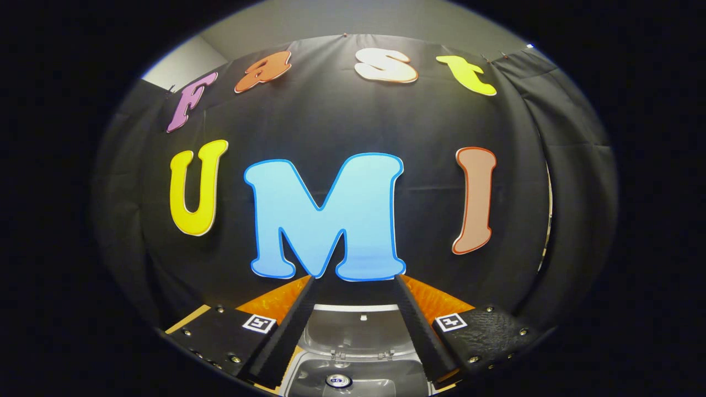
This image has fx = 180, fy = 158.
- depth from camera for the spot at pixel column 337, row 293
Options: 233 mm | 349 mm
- 349 mm
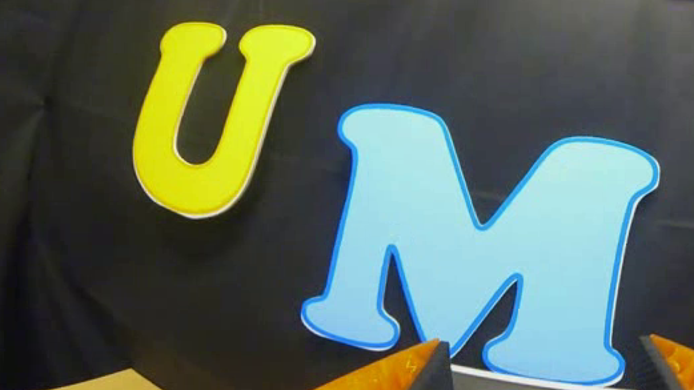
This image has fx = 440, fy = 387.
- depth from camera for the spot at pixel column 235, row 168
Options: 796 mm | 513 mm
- 513 mm
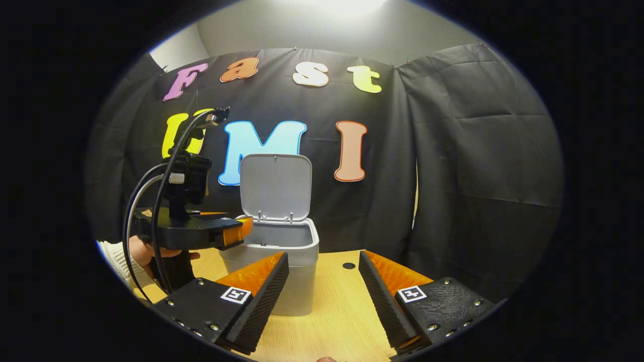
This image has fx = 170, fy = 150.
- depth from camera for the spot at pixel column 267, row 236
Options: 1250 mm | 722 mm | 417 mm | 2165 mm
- 417 mm
